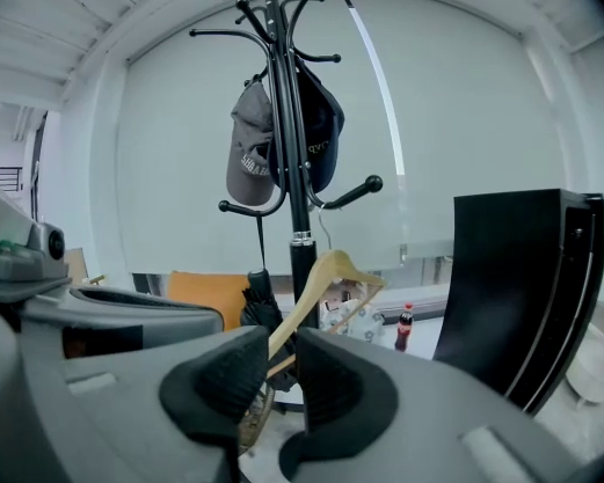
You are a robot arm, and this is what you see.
The point at (245,92) — depth? Answer in a sentence.
Answer: In camera coordinates, the point at (245,92) has a depth of 305mm.
Check which of the point at (443,263) and the point at (366,228) is farther from the camera. Answer in a sentence.
Answer: Seen from the camera, of the point at (443,263) and the point at (366,228) the further one is the point at (443,263).
Farther one, the point at (298,165) or the point at (213,169)? Answer in a sentence.
Answer: Given the point at (298,165) and the point at (213,169), the farther one from the lens is the point at (213,169).
Find the distance between the point at (137,268) and the camera. Answer in a sentence.
Answer: In this image, the depth of the point at (137,268) is roughly 907mm.
Distance from the point at (245,92) to the point at (443,263)? Answer in a sentence.
Answer: The point at (443,263) and the point at (245,92) sit about 1666mm from each other.
Please give distance of the point at (298,165) from the point at (137,268). Answer in a sentence.
Answer: As the crow flies, the point at (298,165) to the point at (137,268) is 1325mm.
In this picture, how far from the camera is the point at (132,220)? Answer in a sentence.
Answer: The distance between the lens and the point at (132,220) is 853mm.
